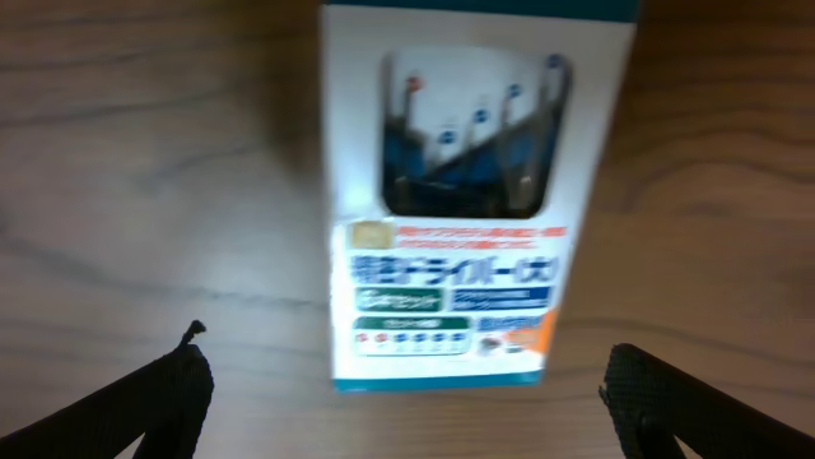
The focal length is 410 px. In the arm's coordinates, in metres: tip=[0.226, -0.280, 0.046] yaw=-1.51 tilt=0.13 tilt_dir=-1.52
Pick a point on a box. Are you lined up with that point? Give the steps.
Box: pixel (471, 83)
Where the gripper would land: (388, 291)
Error right in the picture ≈ 0.027 m
Error up in the picture ≈ 0.059 m
Picture right, in the arm's axes = (cos(yaw), sin(yaw)) = (cos(-1.51), sin(-1.51)) = (0.061, -0.998)
Picture up, in the arm's axes = (-sin(yaw), cos(yaw)) = (0.998, 0.061)
Move = error right * picture right + error up * picture up = 0.027 * (0.061, -0.998) + 0.059 * (0.998, 0.061) = (0.061, -0.023) m
Target = tip + move = (0.226, -0.280) + (0.061, -0.023) = (0.287, -0.303) m
Length of the move = sqrt(0.061^2 + (-0.023)^2) = 0.065 m
Lined up (within 0.02 m)? 0.065 >= 0.02, so no
